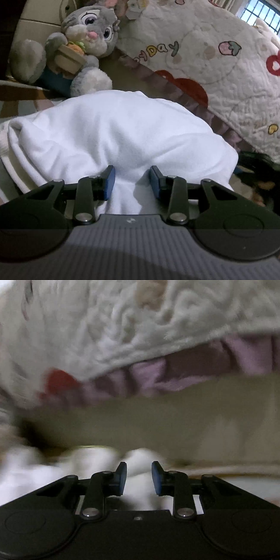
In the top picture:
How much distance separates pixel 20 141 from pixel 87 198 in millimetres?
99

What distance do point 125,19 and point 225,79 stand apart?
0.389m

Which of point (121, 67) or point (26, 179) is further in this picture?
point (121, 67)

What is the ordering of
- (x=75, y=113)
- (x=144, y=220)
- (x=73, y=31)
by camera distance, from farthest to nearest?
(x=73, y=31) > (x=75, y=113) > (x=144, y=220)

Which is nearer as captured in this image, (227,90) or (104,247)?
(104,247)

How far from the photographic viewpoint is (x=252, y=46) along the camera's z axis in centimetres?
35.6

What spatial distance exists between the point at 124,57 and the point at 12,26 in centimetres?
40.3

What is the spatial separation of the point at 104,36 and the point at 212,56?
338 mm

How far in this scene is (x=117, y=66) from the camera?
20.59 inches

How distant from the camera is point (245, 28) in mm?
353

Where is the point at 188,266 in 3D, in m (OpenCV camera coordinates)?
(0.016, 0.041, 0.038)

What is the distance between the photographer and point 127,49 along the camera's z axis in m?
0.493

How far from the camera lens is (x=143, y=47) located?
1.540 ft

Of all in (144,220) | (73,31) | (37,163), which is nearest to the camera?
(144,220)

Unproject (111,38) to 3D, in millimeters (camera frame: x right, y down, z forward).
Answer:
(-91, -334, 450)

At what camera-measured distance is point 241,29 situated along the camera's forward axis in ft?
1.173

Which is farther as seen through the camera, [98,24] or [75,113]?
[98,24]

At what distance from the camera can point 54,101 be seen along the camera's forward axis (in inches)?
16.65

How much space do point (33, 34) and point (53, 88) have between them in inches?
8.42

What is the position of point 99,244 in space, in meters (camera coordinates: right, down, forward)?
(-0.014, 0.038, 0.048)

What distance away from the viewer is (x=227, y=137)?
1.455ft

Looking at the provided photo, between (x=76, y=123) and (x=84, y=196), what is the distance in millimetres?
101

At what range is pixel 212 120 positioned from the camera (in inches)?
17.84
